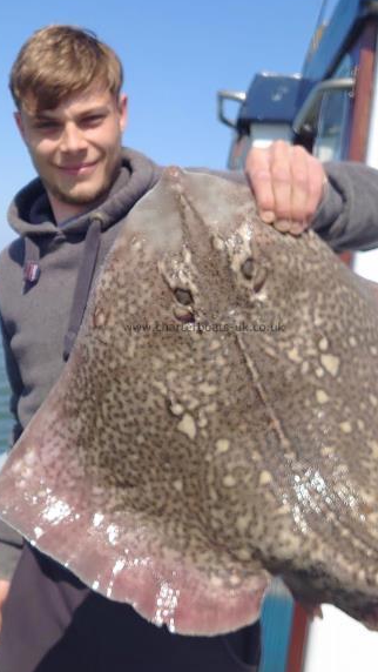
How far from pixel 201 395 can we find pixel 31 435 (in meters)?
0.54

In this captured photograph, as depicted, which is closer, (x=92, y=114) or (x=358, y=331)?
(x=358, y=331)

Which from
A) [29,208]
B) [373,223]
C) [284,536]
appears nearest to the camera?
[284,536]

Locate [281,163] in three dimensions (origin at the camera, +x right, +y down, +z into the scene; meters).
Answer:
(0.25, -0.47, 1.84)

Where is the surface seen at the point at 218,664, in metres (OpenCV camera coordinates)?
(0.10, 1.09, 2.25)

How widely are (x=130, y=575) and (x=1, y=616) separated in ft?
4.10

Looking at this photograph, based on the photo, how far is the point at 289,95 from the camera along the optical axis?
6101 millimetres

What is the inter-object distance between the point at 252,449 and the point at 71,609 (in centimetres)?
118

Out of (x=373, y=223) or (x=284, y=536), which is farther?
(x=373, y=223)

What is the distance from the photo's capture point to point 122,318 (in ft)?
6.03

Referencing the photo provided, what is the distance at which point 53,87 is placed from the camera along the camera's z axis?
2.34 metres

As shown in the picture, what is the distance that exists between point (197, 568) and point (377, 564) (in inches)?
18.2

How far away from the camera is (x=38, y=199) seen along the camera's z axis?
9.03ft

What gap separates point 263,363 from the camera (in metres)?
1.76

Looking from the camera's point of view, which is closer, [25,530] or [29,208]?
[25,530]

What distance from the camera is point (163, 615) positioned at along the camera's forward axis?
1.72 m

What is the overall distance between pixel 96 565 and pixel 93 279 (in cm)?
100

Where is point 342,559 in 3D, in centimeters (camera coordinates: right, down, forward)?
(37, 54, 161)

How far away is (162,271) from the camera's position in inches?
71.1

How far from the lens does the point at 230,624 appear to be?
1.70 metres

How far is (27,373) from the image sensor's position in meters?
2.57

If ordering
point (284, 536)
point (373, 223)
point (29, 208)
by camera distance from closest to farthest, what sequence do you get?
point (284, 536)
point (373, 223)
point (29, 208)

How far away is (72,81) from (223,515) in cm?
156
